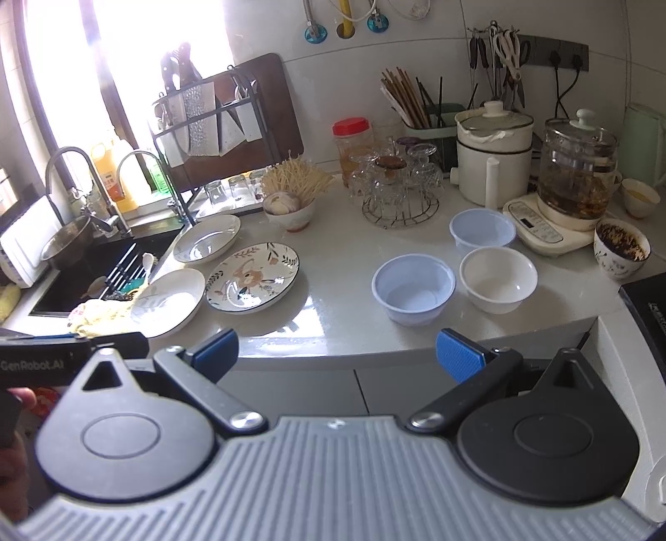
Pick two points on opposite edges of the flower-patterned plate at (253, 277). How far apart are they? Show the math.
True size ≈ 18.7 cm
Edges: (207, 299), (299, 258)
Size in pixels = sqrt((299 - 207)^2 + (299 - 258)^2) = 101 px
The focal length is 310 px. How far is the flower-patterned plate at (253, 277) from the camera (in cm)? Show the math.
Distance from the camera = focal length * true size / size in pixels = 310 * 18.7 / 101 = 57.4 cm
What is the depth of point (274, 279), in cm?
55.1
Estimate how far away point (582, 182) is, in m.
0.393
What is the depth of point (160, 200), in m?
0.973
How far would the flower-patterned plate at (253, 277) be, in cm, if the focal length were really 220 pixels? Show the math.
Distance from the camera = focal length * true size / size in pixels = 220 * 18.7 / 101 = 40.7 cm
